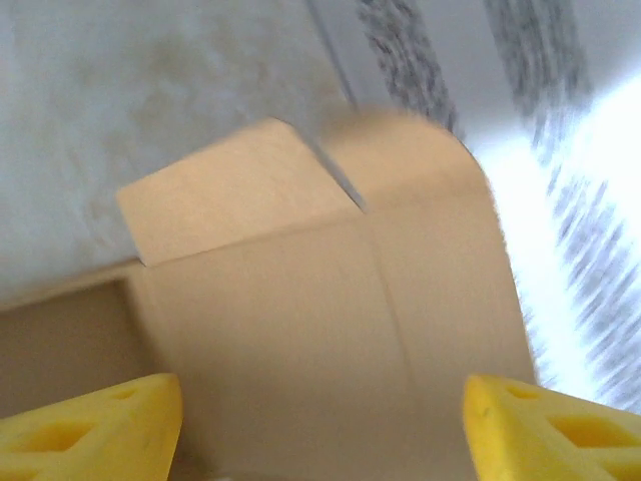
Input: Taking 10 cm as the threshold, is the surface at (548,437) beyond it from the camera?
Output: No.
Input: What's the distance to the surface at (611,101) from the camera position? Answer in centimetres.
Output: 38
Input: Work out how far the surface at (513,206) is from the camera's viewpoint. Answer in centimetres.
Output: 49
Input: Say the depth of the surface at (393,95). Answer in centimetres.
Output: 50
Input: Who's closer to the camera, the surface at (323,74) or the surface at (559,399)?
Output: surface at (559,399)
